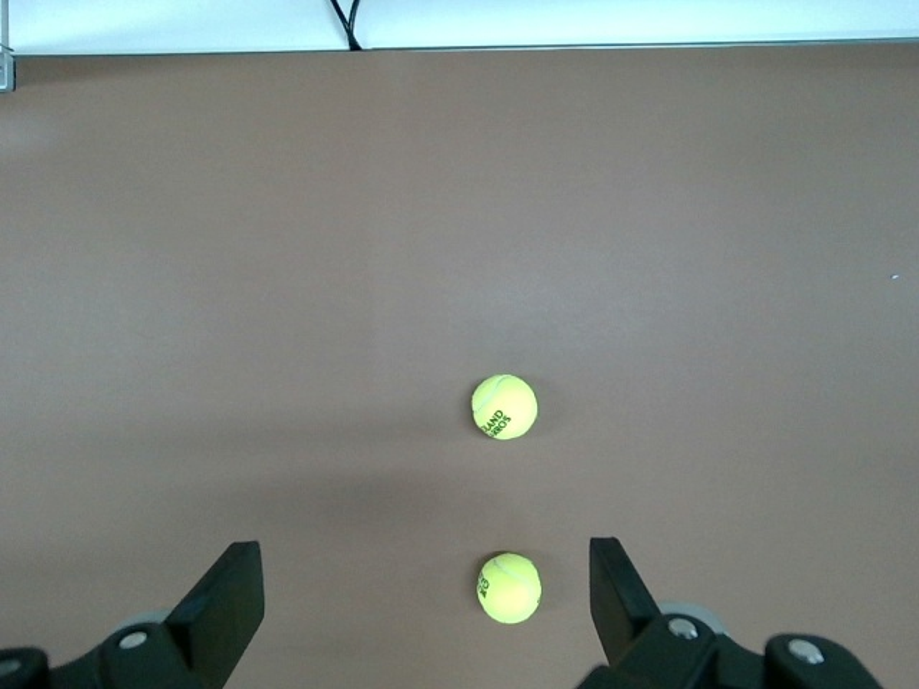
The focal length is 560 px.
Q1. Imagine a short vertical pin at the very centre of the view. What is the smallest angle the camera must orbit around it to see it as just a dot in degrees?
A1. 1

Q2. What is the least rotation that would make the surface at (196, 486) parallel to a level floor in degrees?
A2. 0

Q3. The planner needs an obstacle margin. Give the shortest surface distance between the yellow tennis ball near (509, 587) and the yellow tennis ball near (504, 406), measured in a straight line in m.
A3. 0.12

